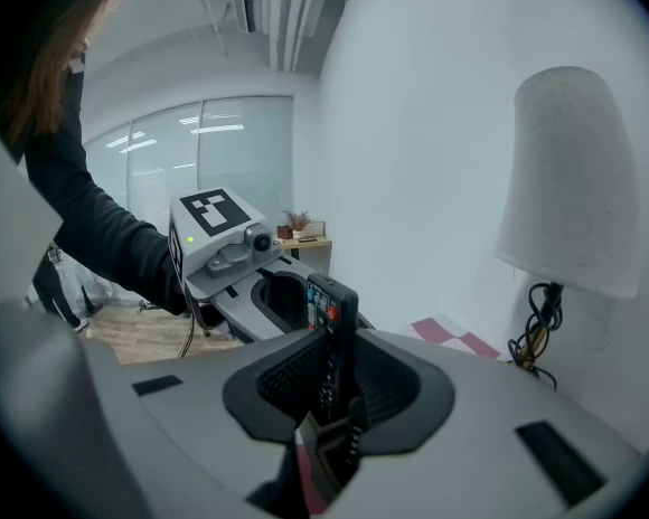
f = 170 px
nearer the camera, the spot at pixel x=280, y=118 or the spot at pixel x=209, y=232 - The spot at pixel x=209, y=232.
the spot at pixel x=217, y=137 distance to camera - 1.45 m.
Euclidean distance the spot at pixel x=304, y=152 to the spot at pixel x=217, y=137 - 1.02 m.
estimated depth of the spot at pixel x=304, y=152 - 1.66 m.
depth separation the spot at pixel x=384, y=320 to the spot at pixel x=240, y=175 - 0.97 m.
